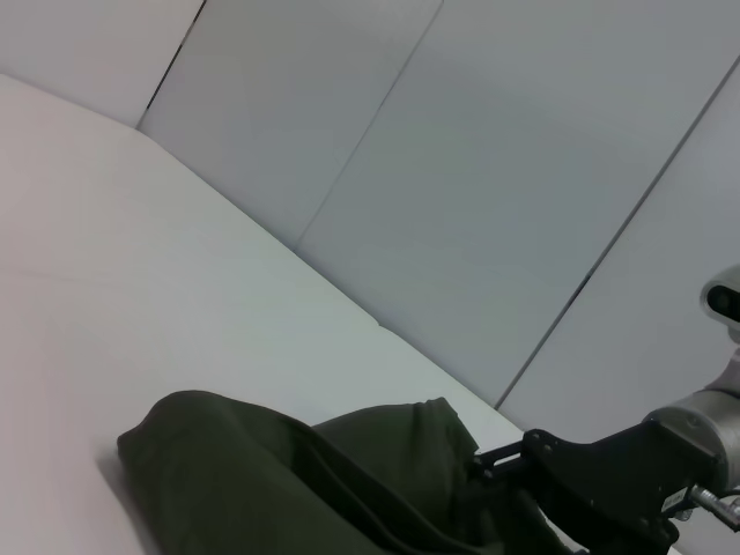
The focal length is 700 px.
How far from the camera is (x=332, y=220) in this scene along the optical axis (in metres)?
1.027

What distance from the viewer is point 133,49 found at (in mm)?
1118

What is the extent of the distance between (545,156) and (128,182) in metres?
0.516

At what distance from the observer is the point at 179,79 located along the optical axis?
1.173 metres

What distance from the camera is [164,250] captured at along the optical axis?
2.294 feet

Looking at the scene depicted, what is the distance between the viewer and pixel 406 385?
750 millimetres

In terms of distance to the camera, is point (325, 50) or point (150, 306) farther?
point (325, 50)

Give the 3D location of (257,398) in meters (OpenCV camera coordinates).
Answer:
(-0.074, 0.082, 0.498)

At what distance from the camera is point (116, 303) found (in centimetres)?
51.2

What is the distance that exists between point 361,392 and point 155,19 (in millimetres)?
768

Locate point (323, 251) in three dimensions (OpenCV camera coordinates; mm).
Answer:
(-57, -45, 1030)

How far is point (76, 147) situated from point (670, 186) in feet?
2.321

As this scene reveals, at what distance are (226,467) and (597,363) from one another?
62.3cm

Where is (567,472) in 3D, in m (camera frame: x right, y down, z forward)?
(0.103, 0.096, 0.357)

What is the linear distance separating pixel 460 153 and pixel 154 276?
484mm

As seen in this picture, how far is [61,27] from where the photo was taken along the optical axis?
1.020 m

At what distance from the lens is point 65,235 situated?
1.909 ft

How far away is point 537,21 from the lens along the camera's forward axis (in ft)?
2.965

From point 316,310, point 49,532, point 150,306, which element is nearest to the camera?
point 49,532

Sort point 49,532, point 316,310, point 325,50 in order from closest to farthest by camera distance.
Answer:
point 49,532
point 316,310
point 325,50

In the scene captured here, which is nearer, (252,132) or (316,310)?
(316,310)

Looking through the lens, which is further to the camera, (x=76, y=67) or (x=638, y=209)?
(x=76, y=67)

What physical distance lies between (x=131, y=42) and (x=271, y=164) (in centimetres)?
29.4
